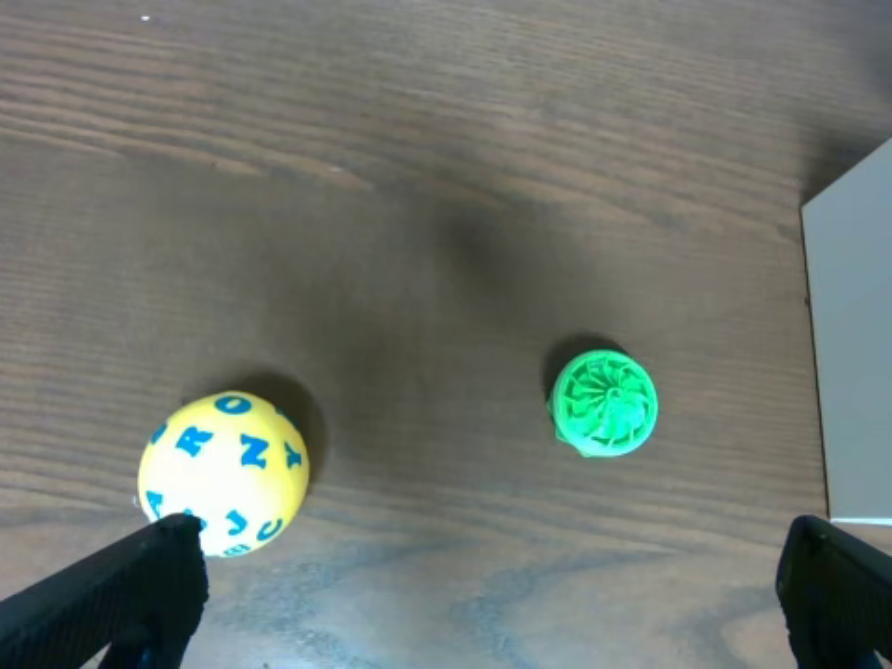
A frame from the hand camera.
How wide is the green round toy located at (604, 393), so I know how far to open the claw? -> roughly 2.0 in
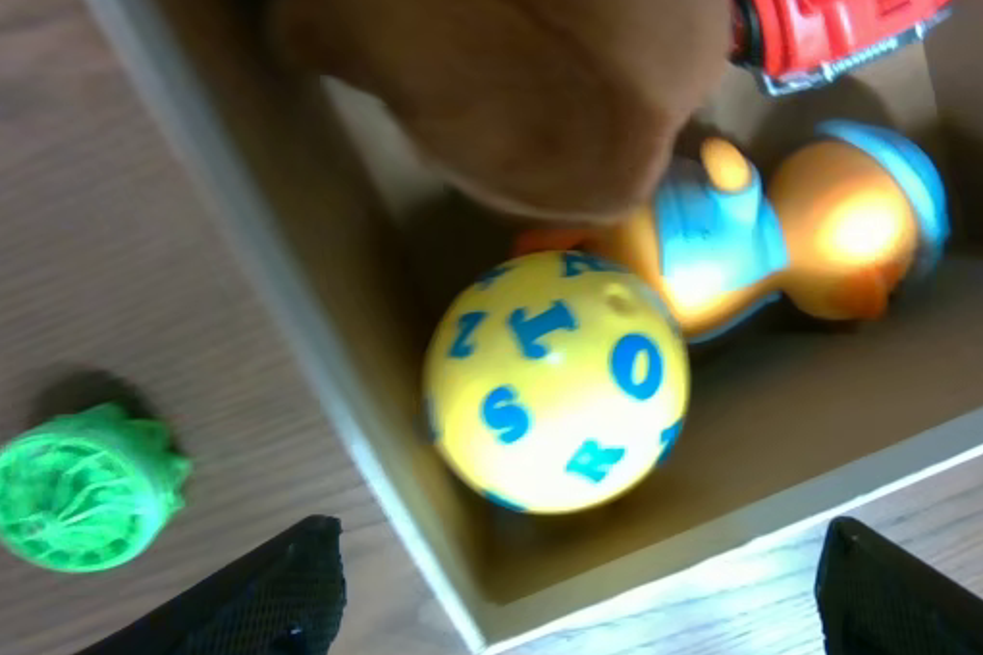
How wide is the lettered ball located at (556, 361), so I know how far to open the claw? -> roughly 2.4 in
